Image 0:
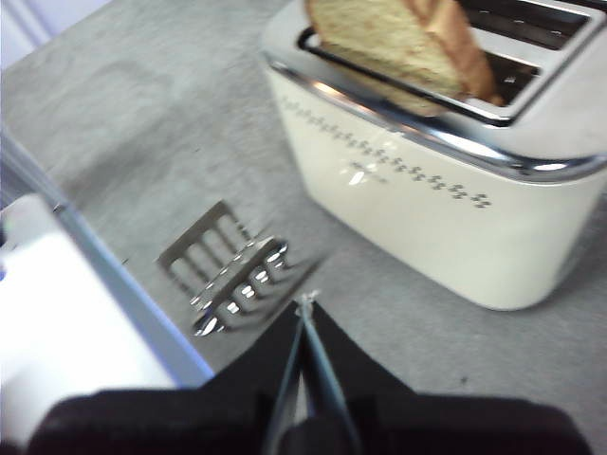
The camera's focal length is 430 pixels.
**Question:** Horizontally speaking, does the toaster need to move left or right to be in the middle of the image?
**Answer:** left

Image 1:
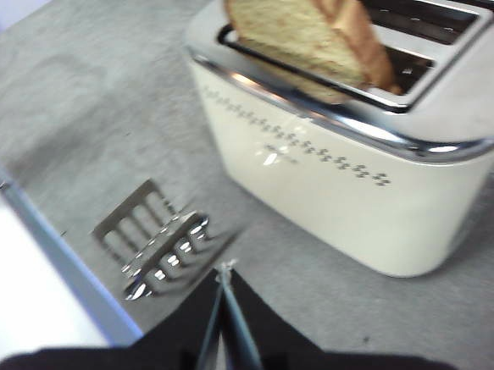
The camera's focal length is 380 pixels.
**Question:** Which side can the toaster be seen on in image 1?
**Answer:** right

